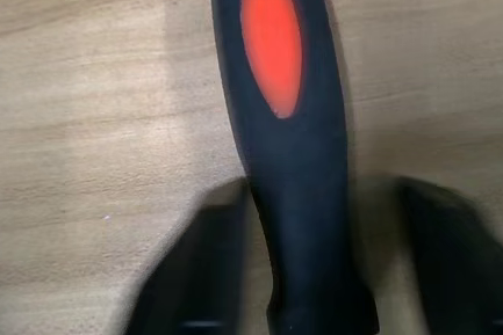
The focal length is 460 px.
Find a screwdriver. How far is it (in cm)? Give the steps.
Location: (271, 17)
Edges: (249, 179), (347, 161)
Apparent size = √((347 − 249)² + (179 − 161)²) = 100 px
Physical size ≈ 2.1 cm
Depth = focal length × physical size ÷ apparent size = 460 × 2.1 ÷ 100 = 9.7 cm
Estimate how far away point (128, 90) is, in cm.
12.1
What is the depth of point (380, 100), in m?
0.116
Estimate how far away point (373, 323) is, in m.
0.095
